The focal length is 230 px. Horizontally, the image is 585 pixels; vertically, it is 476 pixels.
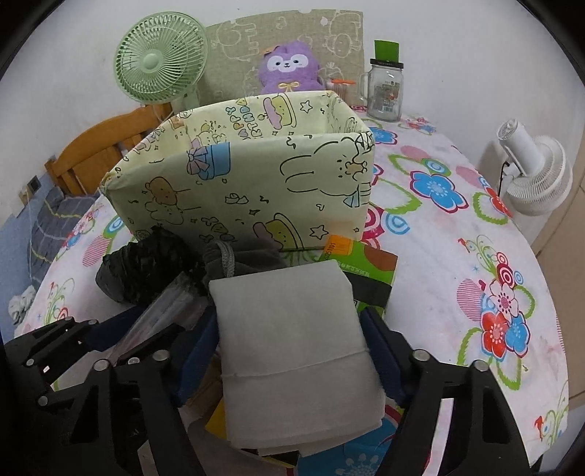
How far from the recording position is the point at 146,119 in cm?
50.9

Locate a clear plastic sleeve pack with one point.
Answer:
(161, 315)

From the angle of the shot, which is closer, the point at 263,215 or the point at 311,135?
the point at 311,135

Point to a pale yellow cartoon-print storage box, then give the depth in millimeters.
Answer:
(256,179), 129 millimeters

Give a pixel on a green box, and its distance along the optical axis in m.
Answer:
(366, 267), 0.140 m

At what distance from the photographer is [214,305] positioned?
0.341 ft

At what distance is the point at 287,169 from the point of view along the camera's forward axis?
12.5cm

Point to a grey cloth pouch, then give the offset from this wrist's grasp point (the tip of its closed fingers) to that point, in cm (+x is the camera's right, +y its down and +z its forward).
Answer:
(249, 256), offset (-2.6, -3.3, 0.6)

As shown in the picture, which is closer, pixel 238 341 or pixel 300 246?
pixel 238 341

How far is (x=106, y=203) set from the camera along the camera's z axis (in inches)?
11.88

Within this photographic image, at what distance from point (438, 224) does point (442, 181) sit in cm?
9.9

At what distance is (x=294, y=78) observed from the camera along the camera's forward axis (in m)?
0.369

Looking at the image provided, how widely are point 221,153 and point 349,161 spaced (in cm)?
7.3

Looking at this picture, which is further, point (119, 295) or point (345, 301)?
point (119, 295)

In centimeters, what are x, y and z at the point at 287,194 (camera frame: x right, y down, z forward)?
(-0.2, -3.5, 14.0)

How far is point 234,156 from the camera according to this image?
0.379 ft

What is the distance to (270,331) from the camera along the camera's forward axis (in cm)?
9.3

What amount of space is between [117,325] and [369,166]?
0.635 feet

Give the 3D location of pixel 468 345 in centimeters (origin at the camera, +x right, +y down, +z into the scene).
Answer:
(12.8, 6.8, 11.4)

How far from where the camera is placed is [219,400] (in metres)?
0.099

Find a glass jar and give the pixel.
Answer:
[386, 92]

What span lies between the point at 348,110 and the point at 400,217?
0.113m

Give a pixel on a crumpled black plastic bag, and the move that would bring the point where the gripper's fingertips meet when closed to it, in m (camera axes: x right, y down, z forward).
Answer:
(143, 267), offset (-0.109, -0.024, 0.010)
